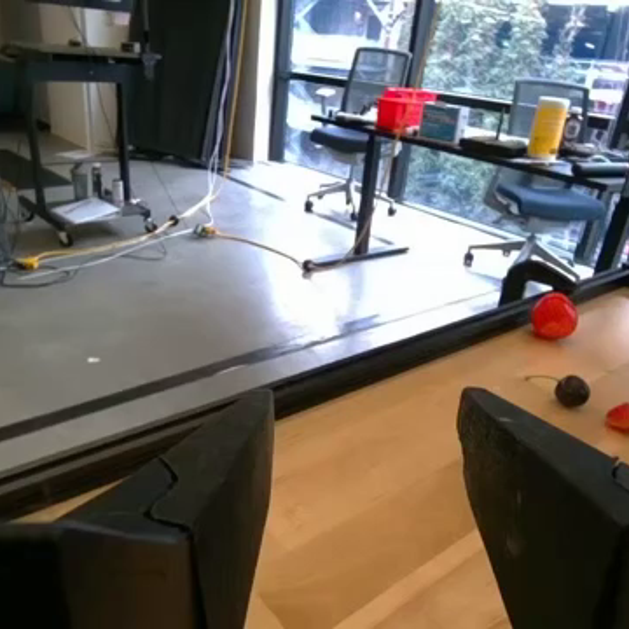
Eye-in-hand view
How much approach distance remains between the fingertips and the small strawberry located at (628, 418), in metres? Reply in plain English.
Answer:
The gripper's remaining advance to be level with the small strawberry located at (628, 418) is 0.282 meters.
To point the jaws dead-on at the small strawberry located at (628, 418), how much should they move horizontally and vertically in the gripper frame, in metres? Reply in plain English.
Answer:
The sideways and vertical offset from the gripper's axis to the small strawberry located at (628, 418) is 0.232 meters to the right and 0.161 meters down.
